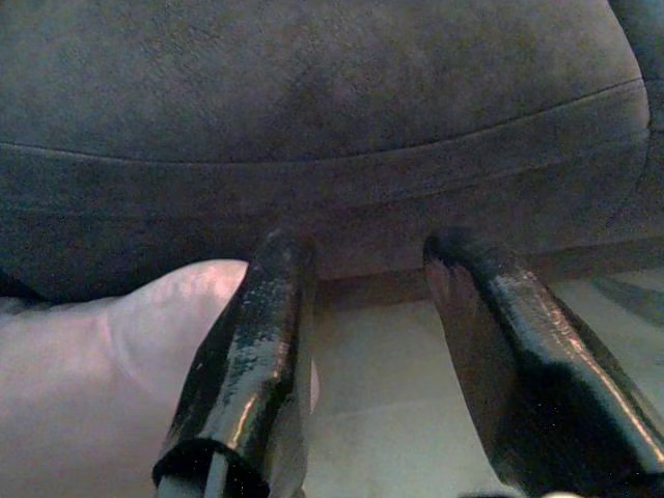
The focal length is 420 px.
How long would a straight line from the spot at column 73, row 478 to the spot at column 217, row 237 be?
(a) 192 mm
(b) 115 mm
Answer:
a
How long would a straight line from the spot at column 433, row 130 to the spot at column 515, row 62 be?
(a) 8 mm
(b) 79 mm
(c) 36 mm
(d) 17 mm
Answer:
b
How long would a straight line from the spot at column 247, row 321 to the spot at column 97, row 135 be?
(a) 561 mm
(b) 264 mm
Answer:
b
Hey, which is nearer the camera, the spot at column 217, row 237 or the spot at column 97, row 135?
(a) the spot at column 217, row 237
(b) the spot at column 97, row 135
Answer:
b
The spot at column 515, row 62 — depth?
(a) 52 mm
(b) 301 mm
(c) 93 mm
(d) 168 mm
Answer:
b
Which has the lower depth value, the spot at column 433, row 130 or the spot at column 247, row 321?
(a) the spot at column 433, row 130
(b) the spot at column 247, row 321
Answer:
b
